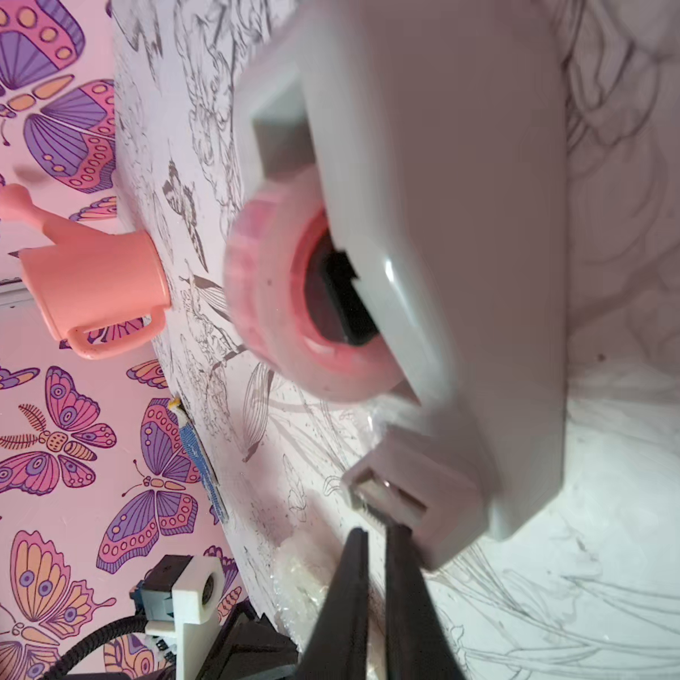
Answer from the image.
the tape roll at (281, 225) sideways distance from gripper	Left by 1.8 cm.
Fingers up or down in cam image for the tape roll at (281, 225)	Up.
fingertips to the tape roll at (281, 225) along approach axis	0.6 cm.
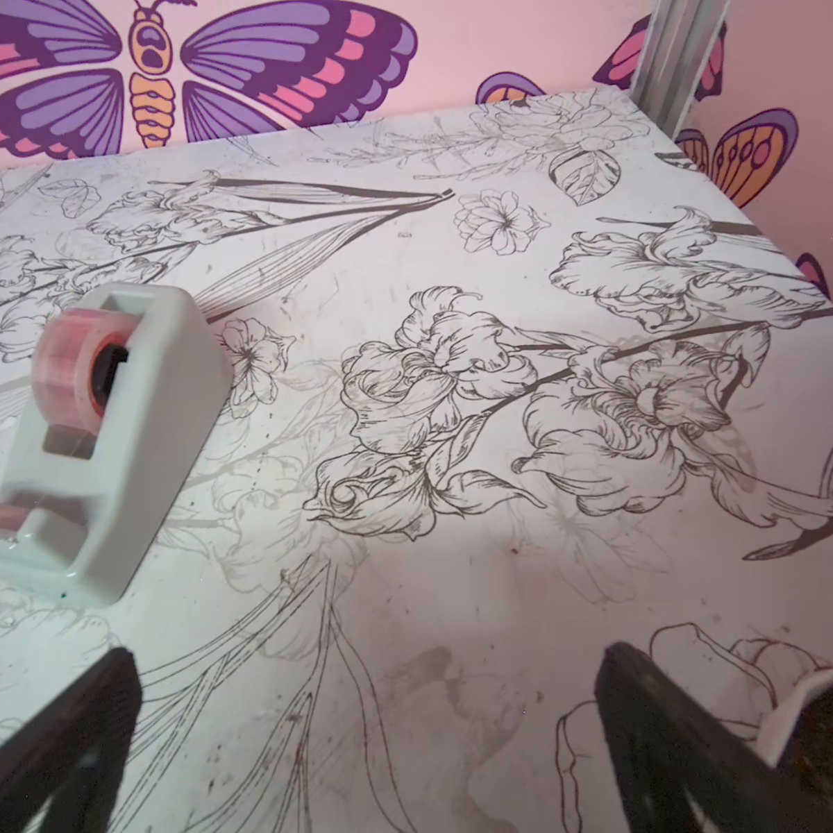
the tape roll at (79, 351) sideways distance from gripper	Left by 10.1 cm.
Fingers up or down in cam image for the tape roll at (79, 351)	Up.
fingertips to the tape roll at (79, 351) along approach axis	8.9 cm.
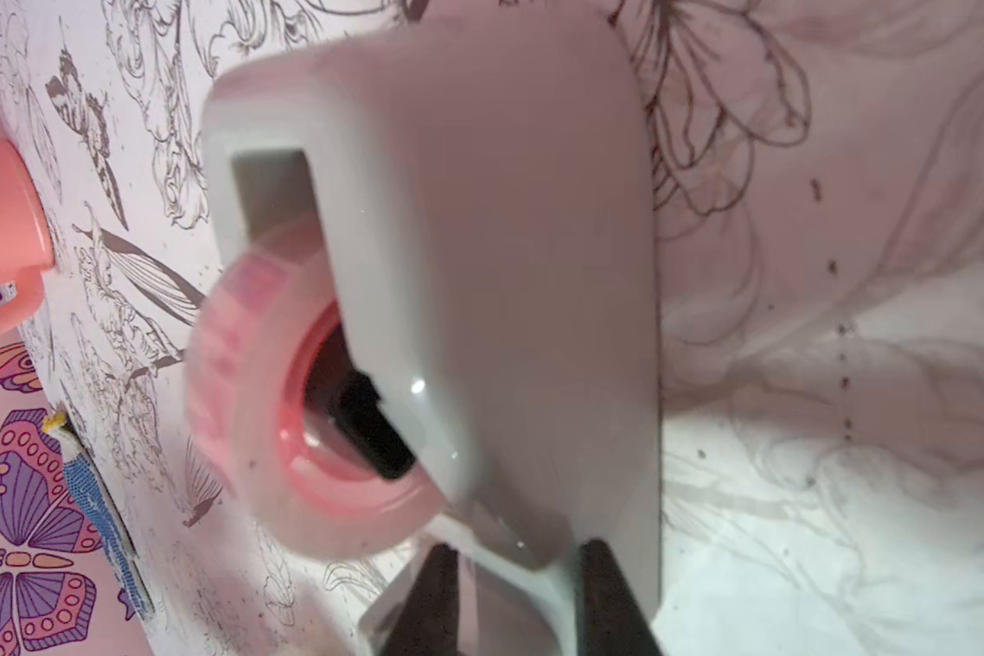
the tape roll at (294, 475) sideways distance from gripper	Left by 3.0 cm.
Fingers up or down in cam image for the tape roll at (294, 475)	Up.
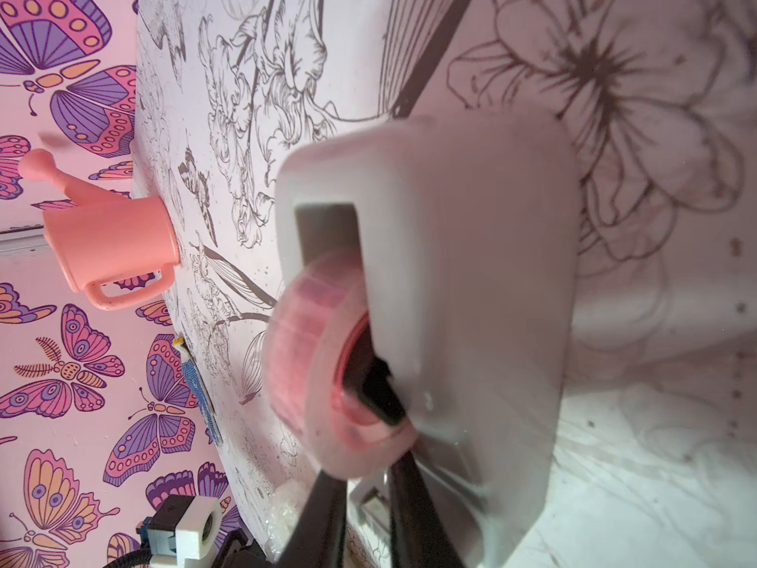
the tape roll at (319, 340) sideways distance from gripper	Left by 0.9 cm.
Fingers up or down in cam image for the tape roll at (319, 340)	Up.
